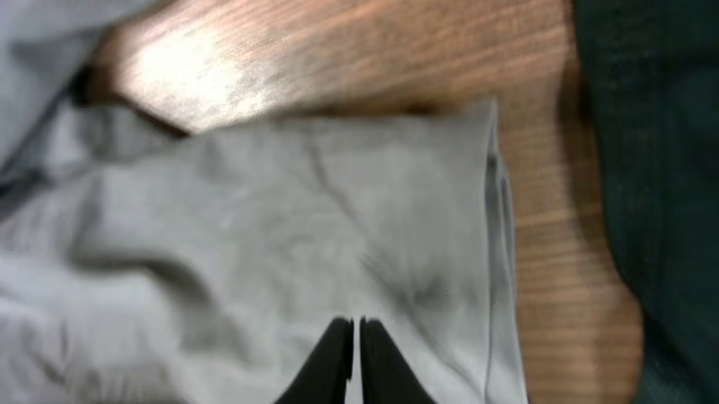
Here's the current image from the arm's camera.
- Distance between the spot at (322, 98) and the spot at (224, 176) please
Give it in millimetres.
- Somewhere around 49 mm.
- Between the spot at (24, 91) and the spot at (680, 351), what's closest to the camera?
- the spot at (680, 351)
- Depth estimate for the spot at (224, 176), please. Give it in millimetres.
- 139 mm or so.
